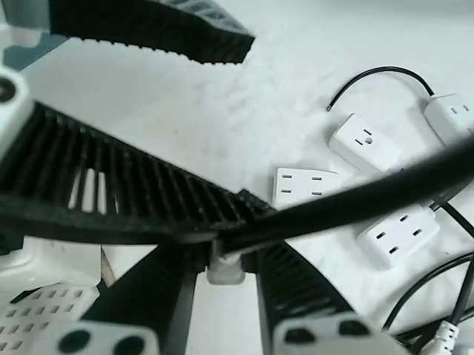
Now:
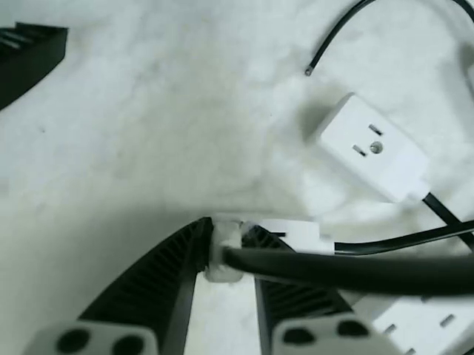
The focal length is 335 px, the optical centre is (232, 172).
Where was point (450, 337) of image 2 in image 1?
[421, 242]
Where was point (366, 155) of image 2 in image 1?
[362, 144]
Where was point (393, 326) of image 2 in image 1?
[382, 233]
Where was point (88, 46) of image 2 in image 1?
[205, 92]
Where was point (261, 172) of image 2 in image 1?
[301, 158]
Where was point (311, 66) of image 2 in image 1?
[330, 105]
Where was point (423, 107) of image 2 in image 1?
[398, 129]
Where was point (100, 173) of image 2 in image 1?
[208, 154]
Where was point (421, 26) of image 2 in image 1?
[395, 89]
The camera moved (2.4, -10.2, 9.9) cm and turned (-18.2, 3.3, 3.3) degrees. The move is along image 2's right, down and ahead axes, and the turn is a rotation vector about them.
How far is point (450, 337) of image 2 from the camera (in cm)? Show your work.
Match in image 1: (421, 242)
Lens distortion: small
Without the rotation = (421, 242) rotated by (18.2, -3.3, -3.3) degrees = (395, 124)
Parallax in y = 124 - 337 = -213 px
Pixels from centre = 124 - 172 = -48 px
Depth = (focal length * move down - pixels from centre * move ahead) / parallax = (335 * (-10.2) - (-48) * 9.9) / (-213) = (-3417 - (-475.2)) / (-213) = -2941.8 / (-213) = 13.8 cm
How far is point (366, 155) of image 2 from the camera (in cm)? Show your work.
Match in image 1: (362, 144)
Lens distortion: small
Without the rotation = (362, 144) rotated by (18.2, -3.3, -3.3) degrees = (345, 24)
Parallax in y = 24 - 155 = -131 px
Pixels from centre = 24 - 172 = -148 px
Depth = (focal length * move down - pixels from centre * move ahead) / parallax = (335 * (-10.2) - (-148) * 9.9) / (-131) = (-3417 - (-1465.2)) / (-131) = -1951.8 / (-131) = 14.9 cm
